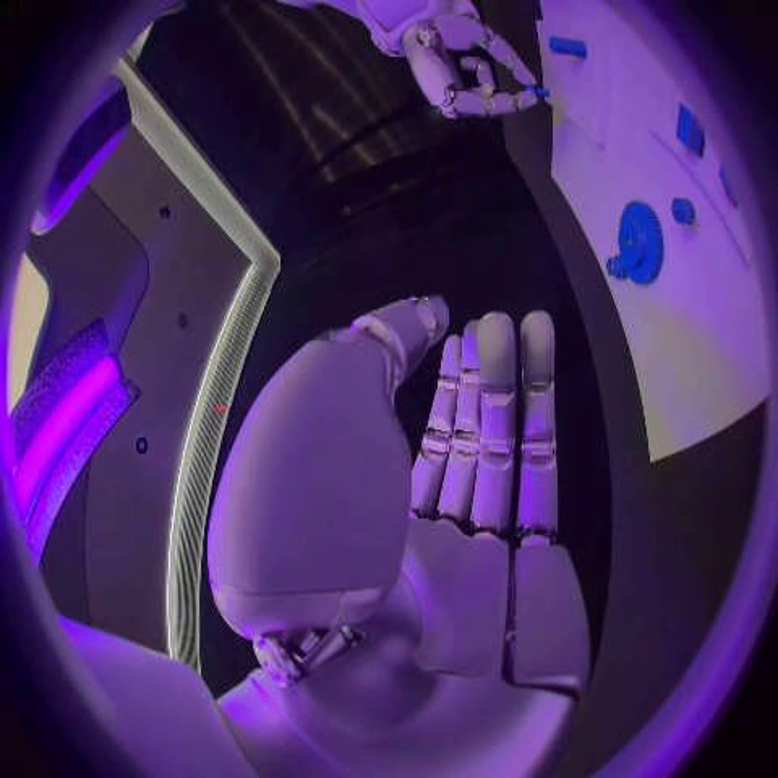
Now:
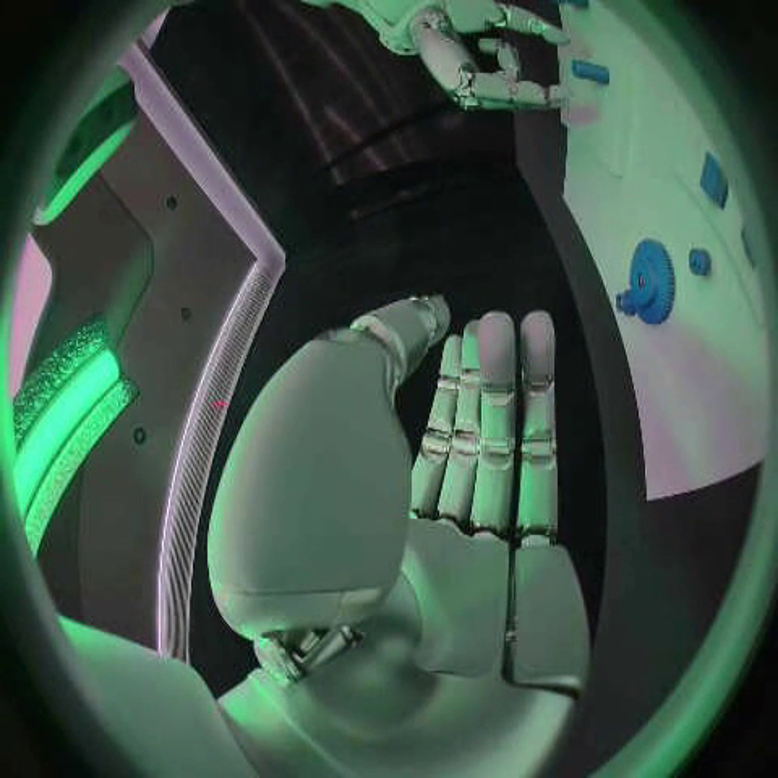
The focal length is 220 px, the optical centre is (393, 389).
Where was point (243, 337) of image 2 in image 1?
[242, 341]
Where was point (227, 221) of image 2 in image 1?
[221, 226]
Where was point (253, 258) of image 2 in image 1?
[248, 261]
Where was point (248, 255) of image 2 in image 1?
[243, 258]
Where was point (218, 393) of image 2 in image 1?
[218, 397]
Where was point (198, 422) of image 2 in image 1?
[200, 427]
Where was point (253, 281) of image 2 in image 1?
[249, 284]
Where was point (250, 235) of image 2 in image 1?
[244, 239]
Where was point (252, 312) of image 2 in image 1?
[249, 314]
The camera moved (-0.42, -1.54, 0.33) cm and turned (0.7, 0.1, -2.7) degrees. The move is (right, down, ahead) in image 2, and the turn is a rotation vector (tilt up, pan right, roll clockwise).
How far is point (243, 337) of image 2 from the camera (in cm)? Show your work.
Same point in image 1: (242, 341)
Lens distortion: too large to triangulate
Depth by eye ≈ 126.8 cm
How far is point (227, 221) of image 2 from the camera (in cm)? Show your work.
Same point in image 1: (221, 226)
Lens distortion: too large to triangulate
Depth by eye ≈ 120.1 cm
